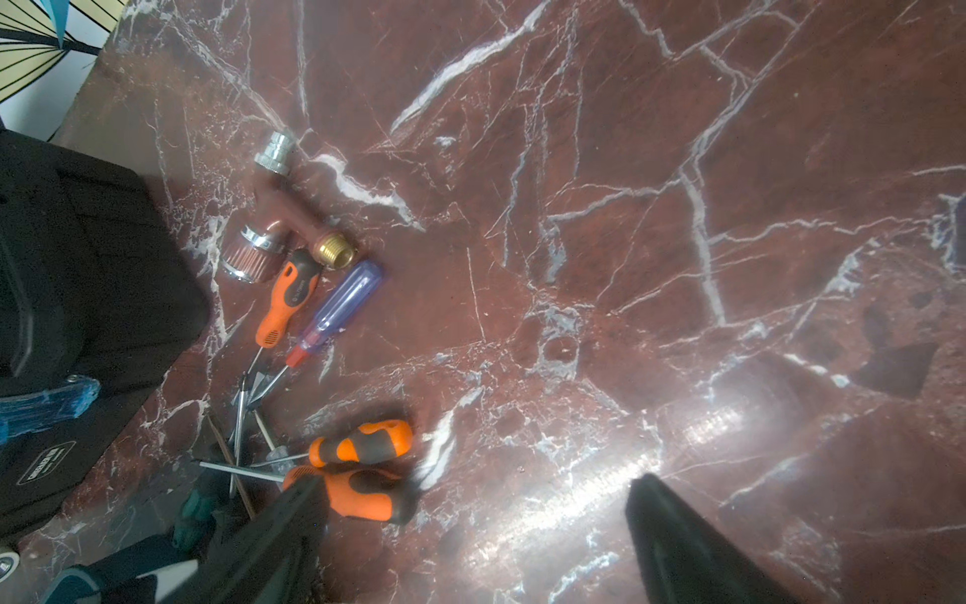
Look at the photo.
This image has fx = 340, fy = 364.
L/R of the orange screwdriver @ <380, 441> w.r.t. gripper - Left.
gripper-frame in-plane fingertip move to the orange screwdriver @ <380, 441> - Left: 2.6 in; down: 3.8 in.
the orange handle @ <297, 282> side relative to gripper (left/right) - Left.
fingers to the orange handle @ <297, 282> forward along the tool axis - 6.5 in.
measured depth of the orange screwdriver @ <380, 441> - 9.0 in.
